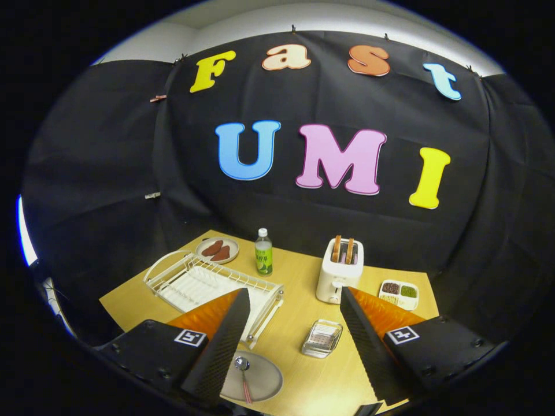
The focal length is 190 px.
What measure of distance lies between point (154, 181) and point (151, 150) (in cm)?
22.5

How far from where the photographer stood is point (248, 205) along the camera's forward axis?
35.95 inches

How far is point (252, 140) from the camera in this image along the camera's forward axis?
787 mm

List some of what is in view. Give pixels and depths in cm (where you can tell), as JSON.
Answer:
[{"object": "dish rack", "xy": [194, 280], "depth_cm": 60.3}, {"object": "table", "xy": [298, 277], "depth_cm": 65.5}, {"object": "glass basket", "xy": [322, 338]}, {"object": "three-part snack tray", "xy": [399, 293], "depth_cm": 47.7}, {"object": "plate", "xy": [261, 378]}]

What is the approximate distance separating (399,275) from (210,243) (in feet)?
2.787

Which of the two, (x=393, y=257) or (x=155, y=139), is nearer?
(x=393, y=257)

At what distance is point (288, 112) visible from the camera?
2.282 feet

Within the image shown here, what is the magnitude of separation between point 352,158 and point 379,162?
110mm

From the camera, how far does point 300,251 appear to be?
908 mm

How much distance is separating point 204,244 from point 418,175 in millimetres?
1014

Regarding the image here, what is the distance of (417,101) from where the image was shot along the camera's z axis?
1.615 feet

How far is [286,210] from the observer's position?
856 millimetres

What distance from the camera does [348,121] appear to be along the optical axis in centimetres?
63.6

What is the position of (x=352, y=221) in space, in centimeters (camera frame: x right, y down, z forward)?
(32.2, 6.3, 77.2)

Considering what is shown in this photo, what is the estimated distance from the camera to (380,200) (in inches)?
27.66

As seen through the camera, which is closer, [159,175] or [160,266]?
[160,266]

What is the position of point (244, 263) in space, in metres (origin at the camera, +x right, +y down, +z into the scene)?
(-0.141, 0.261, 0.742)

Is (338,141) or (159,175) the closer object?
(338,141)
